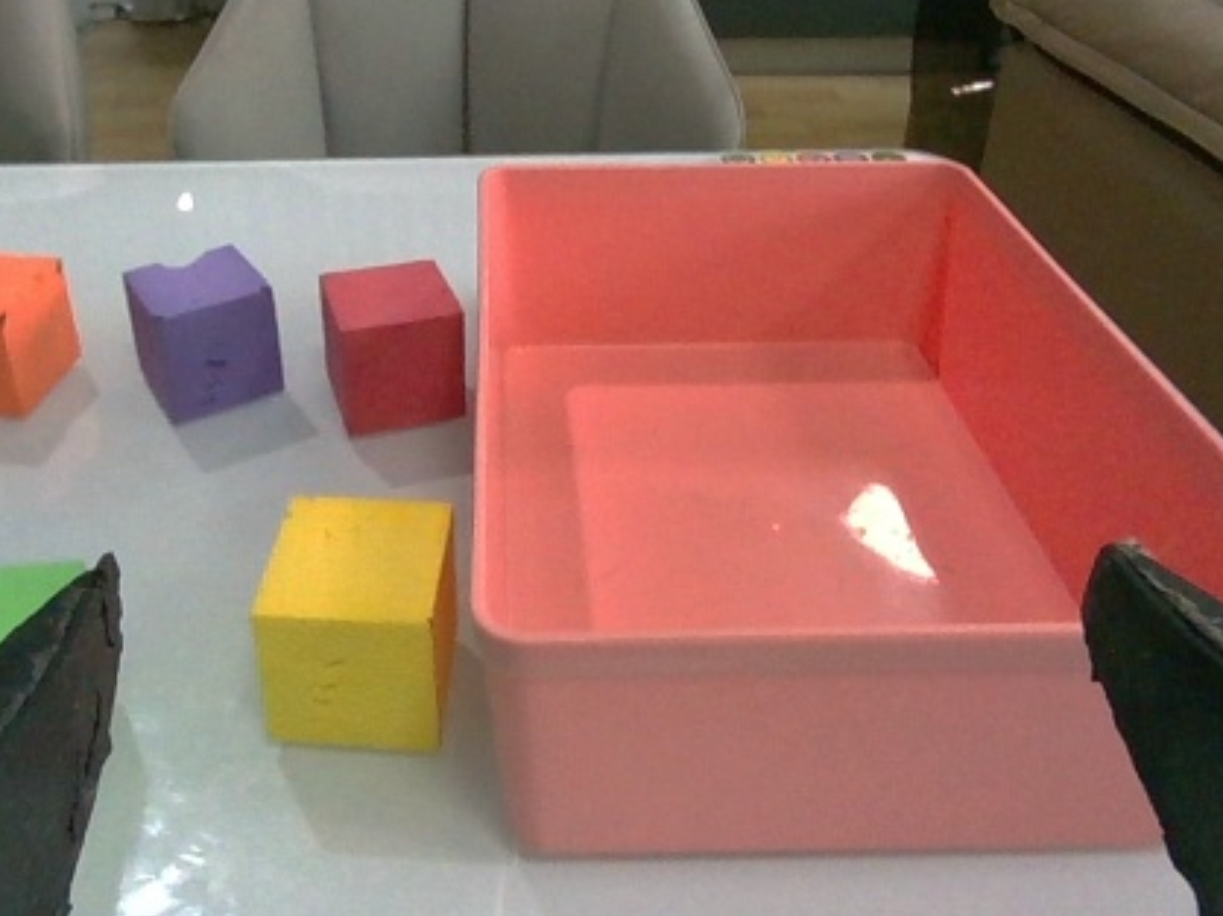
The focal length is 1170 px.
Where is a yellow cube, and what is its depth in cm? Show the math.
Location: (358, 618)
Edge pixels: (354, 498), (354, 747)
Span in pixels = 747 - 498 = 249 px
True span: about 8.6 cm
Distance from the camera = focal length * true span / span in pixels = 1170 * 8.6 / 249 = 40.4 cm
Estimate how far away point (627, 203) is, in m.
0.596
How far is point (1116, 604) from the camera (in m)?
0.094
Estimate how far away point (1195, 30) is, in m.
1.351
